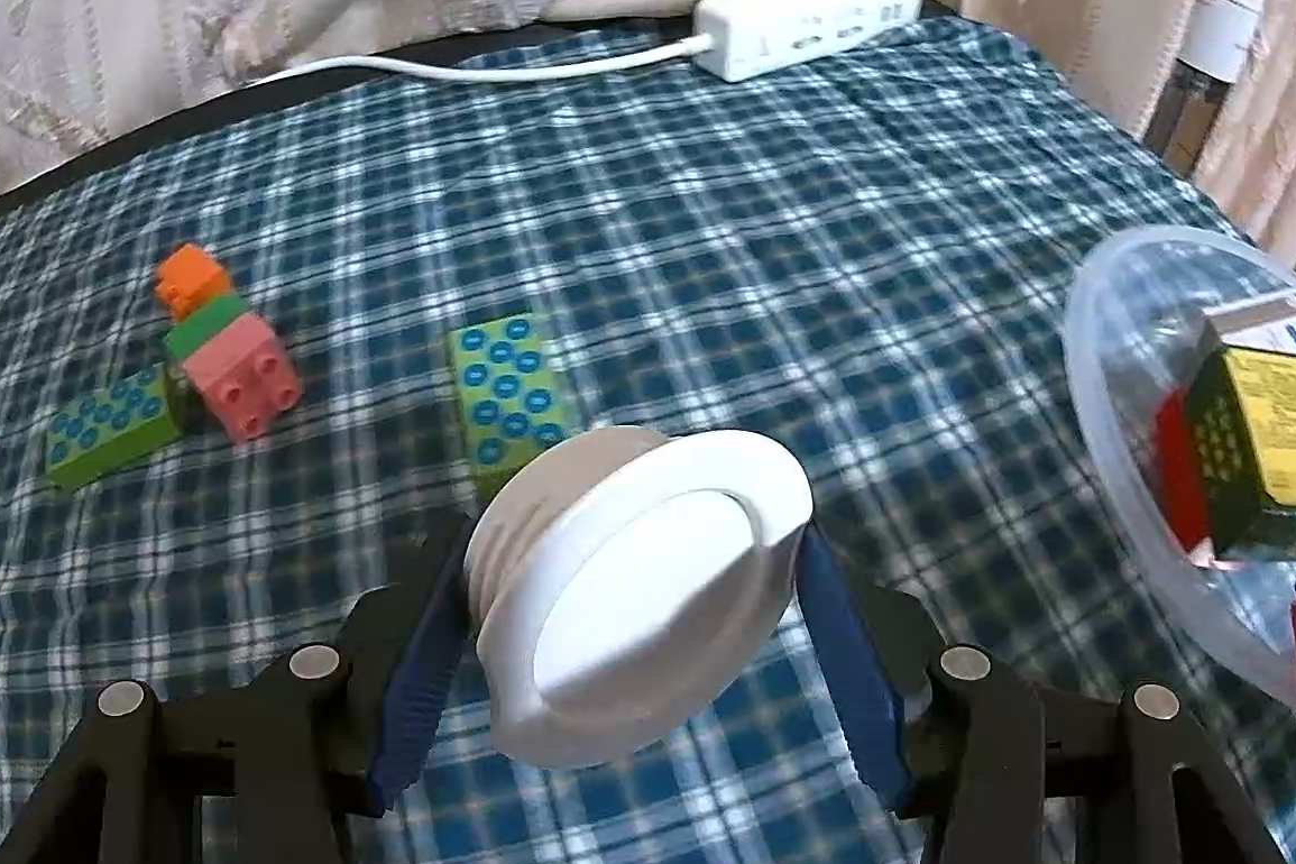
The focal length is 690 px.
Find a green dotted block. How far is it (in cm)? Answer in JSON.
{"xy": [512, 398], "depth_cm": 21.0}
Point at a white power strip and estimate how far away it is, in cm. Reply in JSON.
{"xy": [774, 28], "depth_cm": 37.1}
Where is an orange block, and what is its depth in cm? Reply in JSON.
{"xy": [187, 277], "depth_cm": 22.9}
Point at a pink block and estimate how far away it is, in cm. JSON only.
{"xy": [244, 378], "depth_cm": 20.3}
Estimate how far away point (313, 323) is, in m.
0.254
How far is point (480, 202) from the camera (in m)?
0.303
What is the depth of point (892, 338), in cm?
24.3
